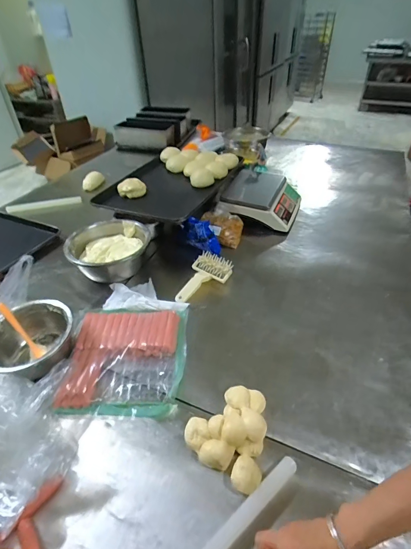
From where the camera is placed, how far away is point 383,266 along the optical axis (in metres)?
0.96

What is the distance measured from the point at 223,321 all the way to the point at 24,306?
1.584 ft

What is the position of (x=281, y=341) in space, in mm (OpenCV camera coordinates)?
(185, 163, 769)

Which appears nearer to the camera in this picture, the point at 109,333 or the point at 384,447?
the point at 384,447

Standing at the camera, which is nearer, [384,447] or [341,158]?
[384,447]

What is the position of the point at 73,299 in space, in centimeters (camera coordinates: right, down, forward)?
(-38.0, 7.3, 91.1)

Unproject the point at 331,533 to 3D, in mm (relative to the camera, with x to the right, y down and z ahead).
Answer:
(169, 347, 426)

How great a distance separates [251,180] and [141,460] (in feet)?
3.40

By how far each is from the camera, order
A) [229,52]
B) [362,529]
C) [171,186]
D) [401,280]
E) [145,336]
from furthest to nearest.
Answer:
[229,52], [171,186], [401,280], [145,336], [362,529]

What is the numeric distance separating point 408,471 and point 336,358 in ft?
1.17

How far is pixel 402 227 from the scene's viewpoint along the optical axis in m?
1.13

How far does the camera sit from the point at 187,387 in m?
0.68

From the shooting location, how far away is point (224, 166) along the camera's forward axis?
1.24m

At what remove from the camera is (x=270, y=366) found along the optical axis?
2.291 feet

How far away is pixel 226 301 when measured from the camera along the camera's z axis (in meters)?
0.89

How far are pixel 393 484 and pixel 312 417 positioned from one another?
22.8 centimetres

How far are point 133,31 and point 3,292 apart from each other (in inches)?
78.88

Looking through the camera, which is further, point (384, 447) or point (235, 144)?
point (235, 144)

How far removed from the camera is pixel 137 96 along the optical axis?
2.38 meters

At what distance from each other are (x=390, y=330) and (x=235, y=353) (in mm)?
389

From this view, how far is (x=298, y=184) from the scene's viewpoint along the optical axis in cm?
166.6

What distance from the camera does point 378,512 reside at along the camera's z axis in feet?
1.27

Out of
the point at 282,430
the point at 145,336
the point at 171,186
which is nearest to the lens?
the point at 282,430
